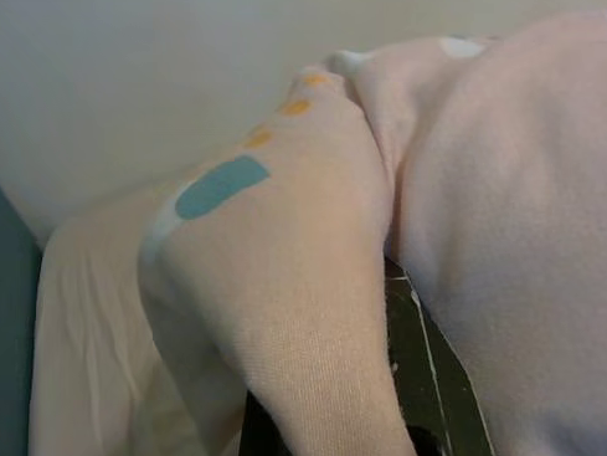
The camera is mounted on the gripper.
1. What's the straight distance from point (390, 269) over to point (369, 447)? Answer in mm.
33
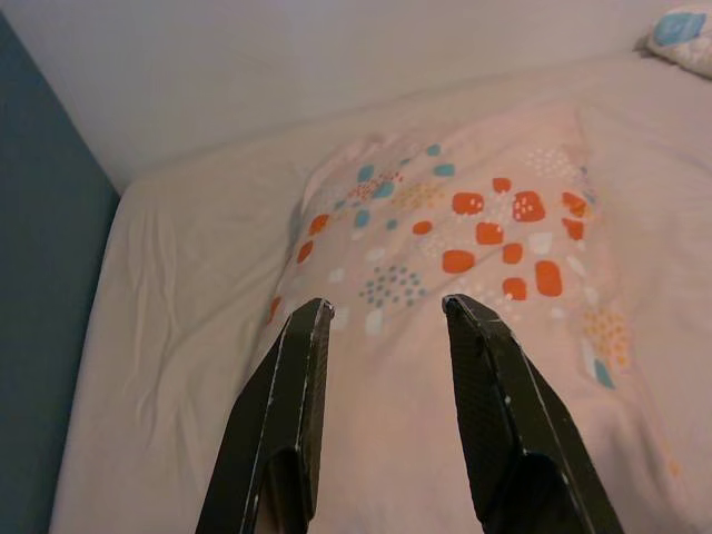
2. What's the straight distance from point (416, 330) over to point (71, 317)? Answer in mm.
528
